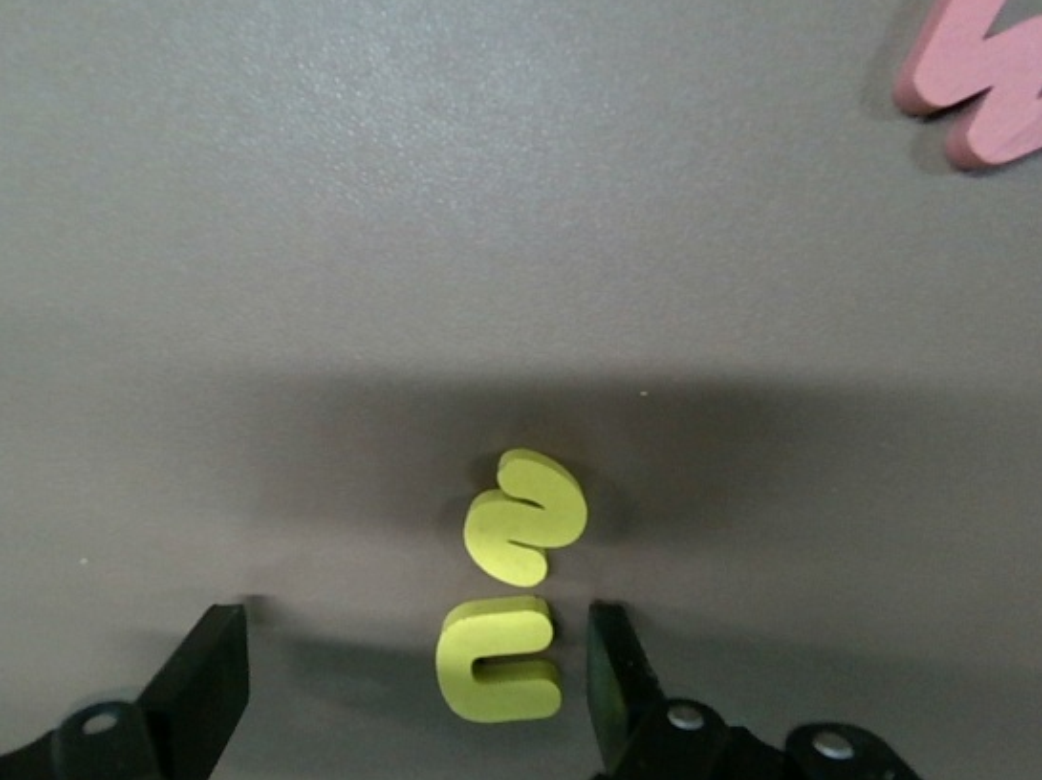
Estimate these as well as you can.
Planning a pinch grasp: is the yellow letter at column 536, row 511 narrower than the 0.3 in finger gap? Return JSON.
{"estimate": false}
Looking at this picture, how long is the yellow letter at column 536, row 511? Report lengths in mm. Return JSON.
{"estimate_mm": 26}
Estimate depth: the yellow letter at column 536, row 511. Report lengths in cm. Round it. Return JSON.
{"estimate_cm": 14}
